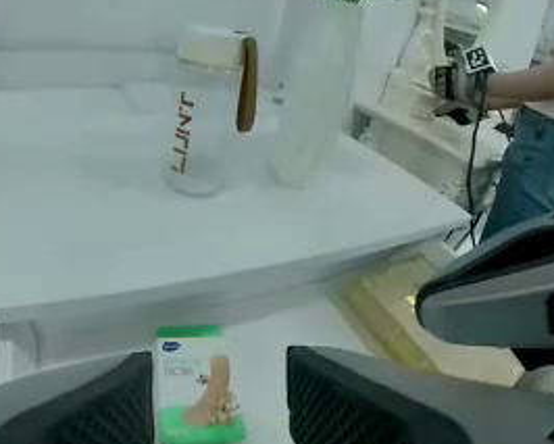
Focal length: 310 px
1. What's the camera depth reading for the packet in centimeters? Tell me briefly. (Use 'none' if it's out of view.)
Estimated at 26.4 cm.
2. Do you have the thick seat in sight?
No.
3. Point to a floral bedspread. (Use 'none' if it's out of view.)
none
